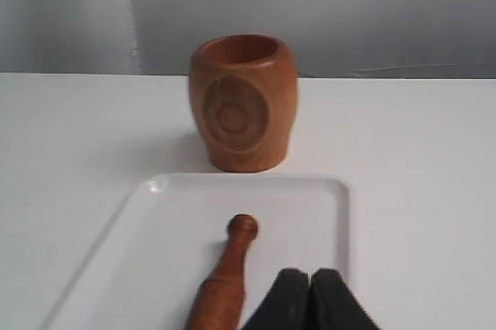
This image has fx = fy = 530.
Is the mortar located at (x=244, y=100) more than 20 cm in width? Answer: nope
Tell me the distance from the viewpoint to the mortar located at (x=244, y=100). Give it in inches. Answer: roughly 19.0 in
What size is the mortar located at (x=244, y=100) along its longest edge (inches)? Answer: roughly 5.8 in
